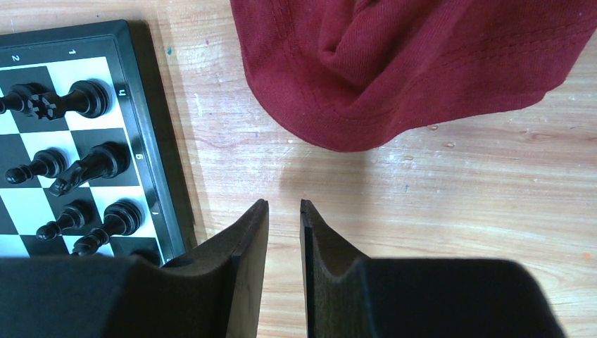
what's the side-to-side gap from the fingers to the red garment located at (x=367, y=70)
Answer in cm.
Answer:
right: 2.9 centimetres
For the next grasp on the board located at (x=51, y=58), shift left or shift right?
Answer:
left
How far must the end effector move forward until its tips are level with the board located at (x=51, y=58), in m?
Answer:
approx. 0.048 metres
